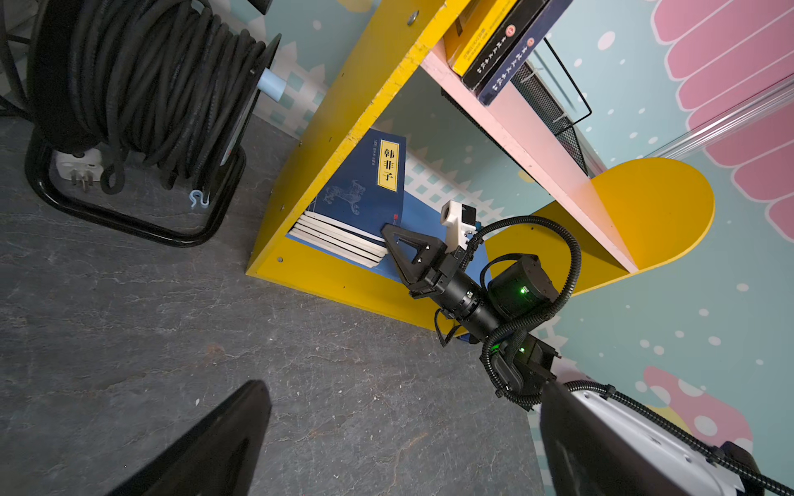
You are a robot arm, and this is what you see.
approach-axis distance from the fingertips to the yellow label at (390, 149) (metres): 0.41
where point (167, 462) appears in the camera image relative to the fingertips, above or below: below
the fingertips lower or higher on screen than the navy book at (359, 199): lower
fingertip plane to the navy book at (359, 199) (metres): 0.31
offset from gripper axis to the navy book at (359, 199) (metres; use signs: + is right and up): [-0.06, -0.04]
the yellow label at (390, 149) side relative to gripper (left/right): left
